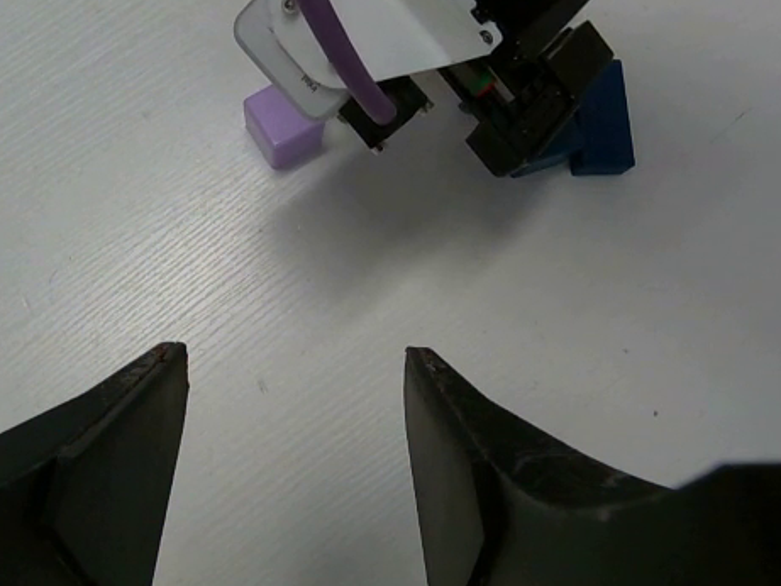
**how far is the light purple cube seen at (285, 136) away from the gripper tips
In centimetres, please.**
18.9 cm

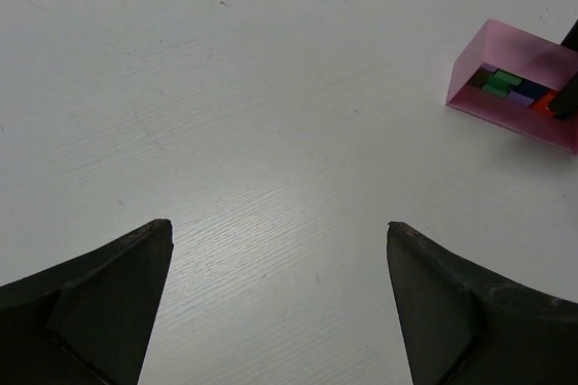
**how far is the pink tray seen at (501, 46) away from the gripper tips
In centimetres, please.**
38.2 cm

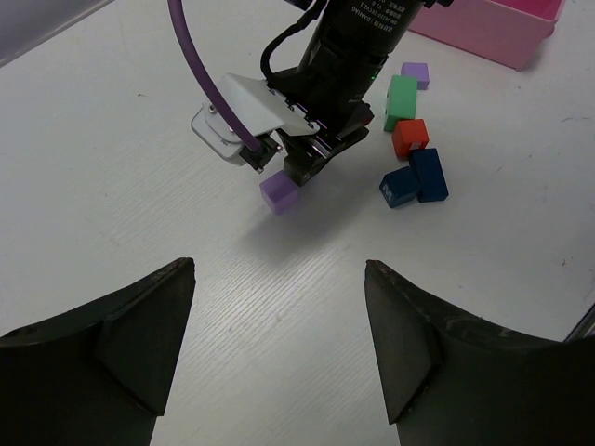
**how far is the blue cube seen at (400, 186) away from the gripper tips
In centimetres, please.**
26.5 cm

